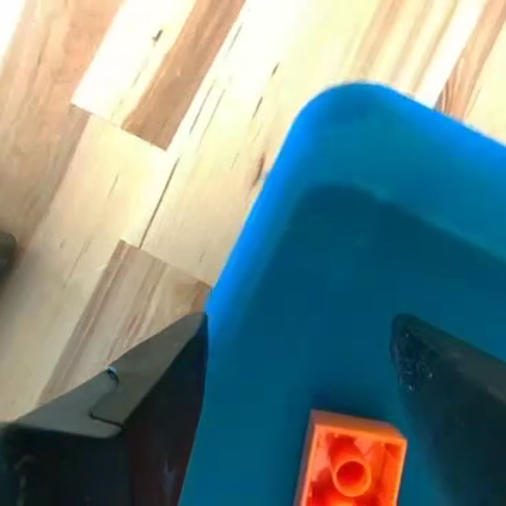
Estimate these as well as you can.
1. Move the jaws to point at the blue bin at <488, 239>: how far each way? I need it in cm.
7.8 centimetres right / 0.1 centimetres up
2. If the gripper moves 10 centimetres in the direction it points, is it still short of the blue bin at <488, 239>, or not? Answer yes or no.
No
